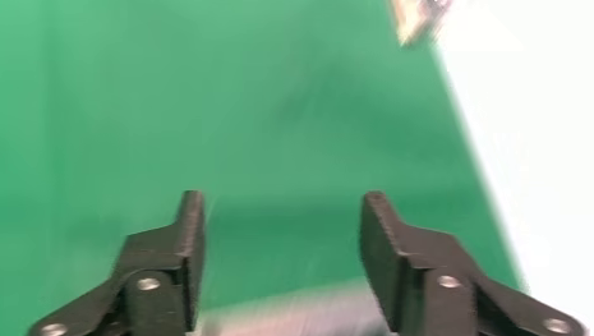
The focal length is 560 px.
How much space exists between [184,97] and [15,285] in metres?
0.126

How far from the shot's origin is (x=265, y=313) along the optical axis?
0.839 ft

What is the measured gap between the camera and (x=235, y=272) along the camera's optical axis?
0.855 feet

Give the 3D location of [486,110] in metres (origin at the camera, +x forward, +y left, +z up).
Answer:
(0.359, -0.117, 0.035)

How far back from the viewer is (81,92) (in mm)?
278

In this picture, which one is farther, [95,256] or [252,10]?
[252,10]

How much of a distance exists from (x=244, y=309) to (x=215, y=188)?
0.205ft

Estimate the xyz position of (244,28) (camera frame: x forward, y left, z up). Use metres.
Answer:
(0.329, 0.031, 0.081)

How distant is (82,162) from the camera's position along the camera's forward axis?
0.860 ft

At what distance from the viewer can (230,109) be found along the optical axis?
30.1cm

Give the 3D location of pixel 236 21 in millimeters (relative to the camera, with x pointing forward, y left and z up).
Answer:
(329, 36, 85)

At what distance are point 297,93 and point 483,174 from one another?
0.391 ft

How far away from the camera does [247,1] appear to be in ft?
1.111

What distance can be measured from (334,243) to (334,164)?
46 millimetres

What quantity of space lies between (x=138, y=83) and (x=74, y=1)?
6.1 centimetres

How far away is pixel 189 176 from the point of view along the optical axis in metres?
0.275

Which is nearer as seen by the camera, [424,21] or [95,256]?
[95,256]

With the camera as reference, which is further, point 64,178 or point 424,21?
point 424,21

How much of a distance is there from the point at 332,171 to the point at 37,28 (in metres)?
0.173

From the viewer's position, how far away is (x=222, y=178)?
0.281m

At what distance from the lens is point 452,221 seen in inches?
12.30
